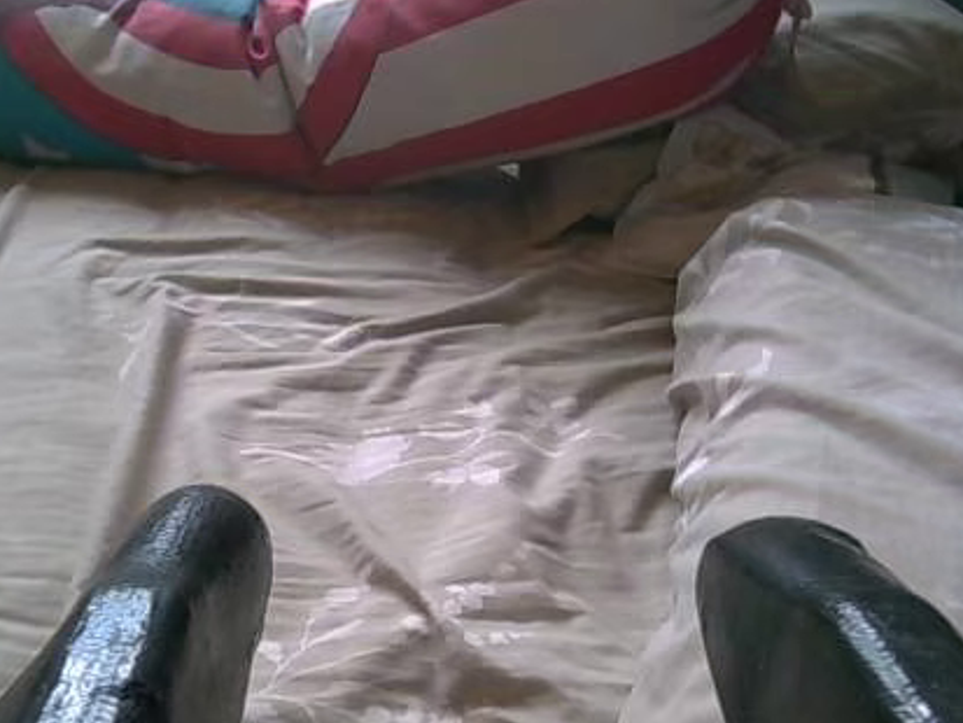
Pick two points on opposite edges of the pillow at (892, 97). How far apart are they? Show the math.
Physical span ≈ 14.4 cm
Edges: (863, 148), (946, 5)
Apparent span = √((946 − 863)² + (148 − 5)²) = 165 px
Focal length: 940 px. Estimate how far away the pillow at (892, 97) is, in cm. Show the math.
Depth = focal length × physical span ÷ apparent span = 940 × 14.4 ÷ 165 = 82.0 cm
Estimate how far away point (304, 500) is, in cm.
54.5
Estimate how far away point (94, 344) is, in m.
0.679
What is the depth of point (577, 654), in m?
0.450
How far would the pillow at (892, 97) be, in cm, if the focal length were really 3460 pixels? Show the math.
Depth = focal length × physical span ÷ apparent span = 3460 × 14.4 ÷ 165 = 302.0 cm
